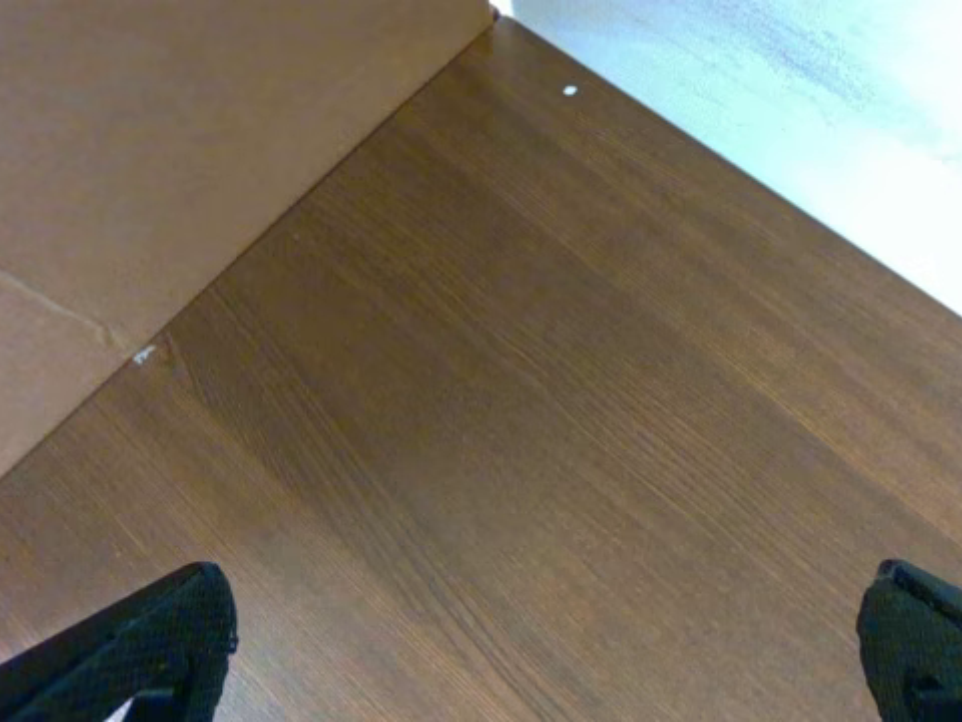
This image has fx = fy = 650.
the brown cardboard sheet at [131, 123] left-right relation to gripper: Left
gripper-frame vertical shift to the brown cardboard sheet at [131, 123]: Up 31 millimeters
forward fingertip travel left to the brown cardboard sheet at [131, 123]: 345 millimeters
